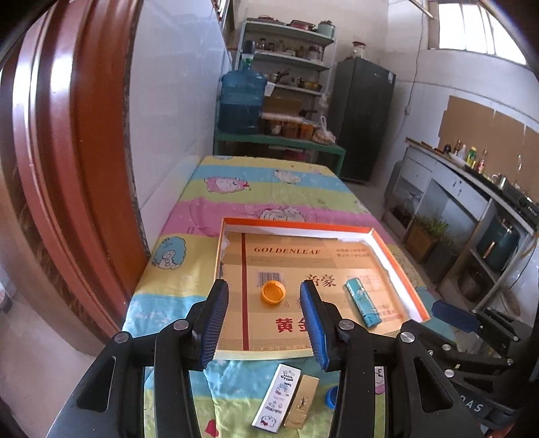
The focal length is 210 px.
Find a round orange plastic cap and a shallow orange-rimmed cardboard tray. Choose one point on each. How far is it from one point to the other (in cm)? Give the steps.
Round orange plastic cap: at (274, 291), depth: about 26.3 cm
Shallow orange-rimmed cardboard tray: at (257, 251), depth: about 33.2 cm
Gap across the image: about 5.1 cm
Depth gap = 33.2 - 26.3 = 6.9 cm
Total distance = sqrt(gap across the image^2 + depth gap^2) = sqrt(5.1^2 + 6.9^2) = 8.6 cm
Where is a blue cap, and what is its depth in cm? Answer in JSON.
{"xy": [332, 394], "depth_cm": 15.7}
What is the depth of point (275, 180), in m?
0.596
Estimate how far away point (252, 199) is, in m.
0.482
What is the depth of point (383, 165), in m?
2.171
